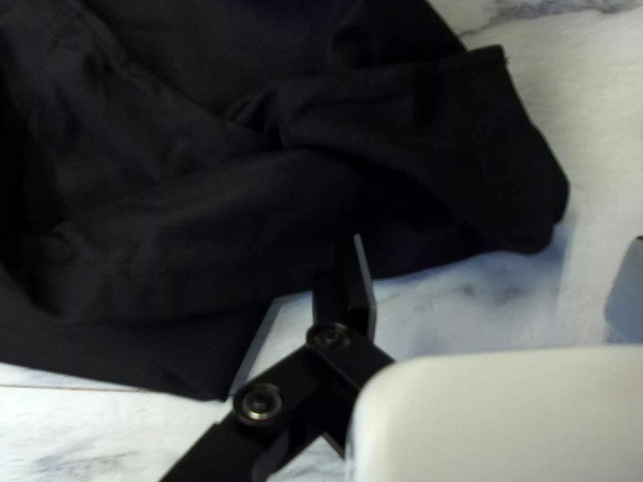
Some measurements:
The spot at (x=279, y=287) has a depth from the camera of 8 inches.
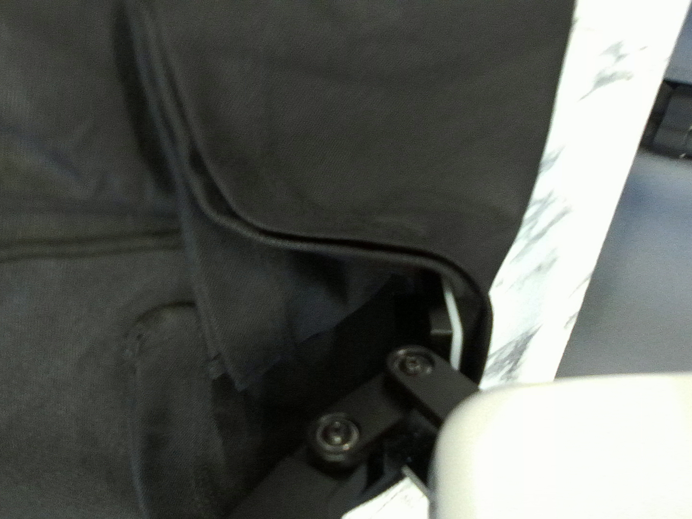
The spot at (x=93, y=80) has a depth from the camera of 5 inches.
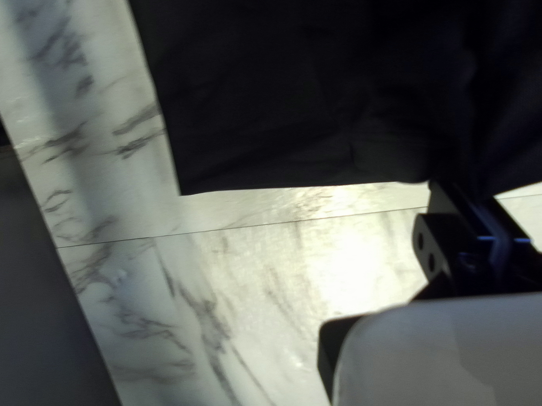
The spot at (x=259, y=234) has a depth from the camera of 16 inches.
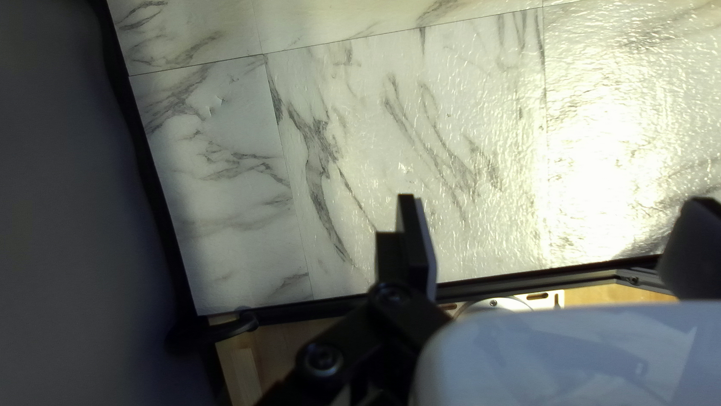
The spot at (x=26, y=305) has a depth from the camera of 14 inches.
